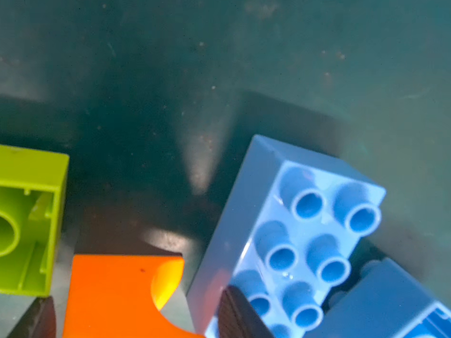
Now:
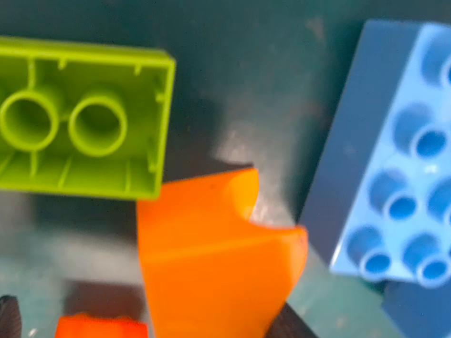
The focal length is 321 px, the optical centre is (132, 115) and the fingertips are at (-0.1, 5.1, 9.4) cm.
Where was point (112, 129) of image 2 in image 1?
[8, 234]
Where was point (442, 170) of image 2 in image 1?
[293, 278]
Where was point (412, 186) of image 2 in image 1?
[268, 289]
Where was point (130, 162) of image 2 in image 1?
[27, 260]
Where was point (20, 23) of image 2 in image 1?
out of view
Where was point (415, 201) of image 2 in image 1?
[269, 302]
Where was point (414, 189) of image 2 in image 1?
[269, 292]
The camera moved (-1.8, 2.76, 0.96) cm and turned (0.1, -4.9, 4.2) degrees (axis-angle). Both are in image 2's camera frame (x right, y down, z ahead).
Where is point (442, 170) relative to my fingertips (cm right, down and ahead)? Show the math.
In image 1: (293, 278)
Lens distortion: small, but non-square pixels can throw off triangulation
Depth: about 7.9 cm
Right of the camera: about 7.7 cm
Down from the camera: about 1.2 cm
From the fingertips = (right, down, depth) - fingertips = (7.7, 1.2, 7.9) - (-0.1, 5.1, 9.4) = (7.8, -3.9, -1.5) cm
Would the fingertips close on that exact spot? no
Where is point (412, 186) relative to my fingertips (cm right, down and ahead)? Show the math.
In image 1: (268, 289)
Lens distortion: small, but non-square pixels can throw off triangulation
Depth: about 8.0 cm
Right of the camera: about 7.0 cm
Down from the camera: about 1.6 cm
From the fingertips = (right, down, depth) - fingertips = (7.0, 1.6, 8.0) - (-0.1, 5.1, 9.4) = (7.1, -3.5, -1.4) cm
Would the fingertips close on that exact spot? no
